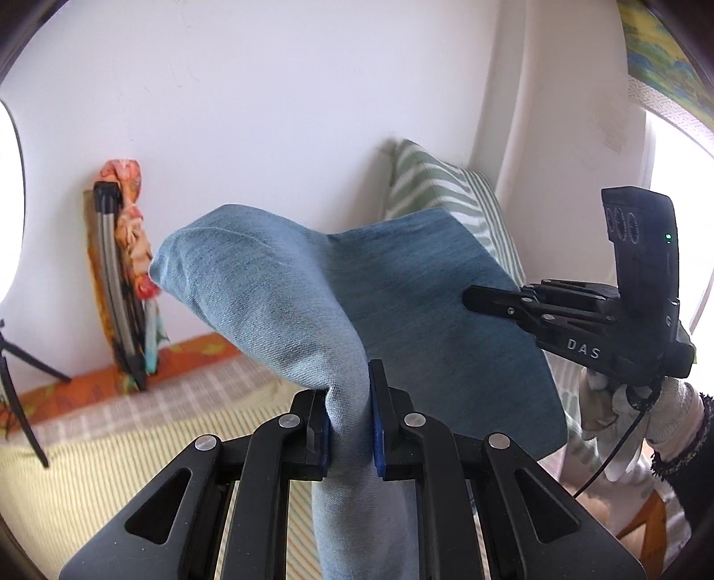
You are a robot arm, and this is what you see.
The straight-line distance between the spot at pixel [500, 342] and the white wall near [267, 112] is 397mm.
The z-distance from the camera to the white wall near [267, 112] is 324mm.
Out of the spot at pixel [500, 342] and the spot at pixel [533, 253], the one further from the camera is the spot at pixel [533, 253].
